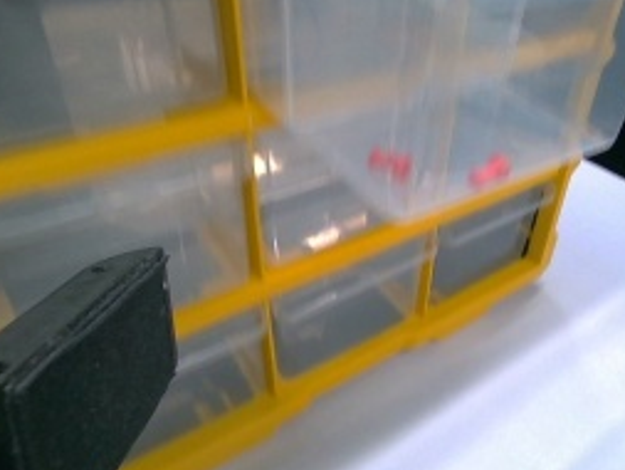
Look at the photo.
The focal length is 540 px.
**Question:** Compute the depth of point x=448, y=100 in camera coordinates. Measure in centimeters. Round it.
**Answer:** Around 14 cm.

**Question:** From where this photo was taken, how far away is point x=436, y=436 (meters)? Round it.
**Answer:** About 0.34 m.

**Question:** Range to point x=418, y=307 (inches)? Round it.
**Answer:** 15 in or so.

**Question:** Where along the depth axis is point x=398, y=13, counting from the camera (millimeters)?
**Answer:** 132 mm.

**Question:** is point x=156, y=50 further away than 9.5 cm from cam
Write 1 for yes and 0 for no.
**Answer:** 1

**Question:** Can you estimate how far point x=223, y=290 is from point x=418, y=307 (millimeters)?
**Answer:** Close to 165 mm.

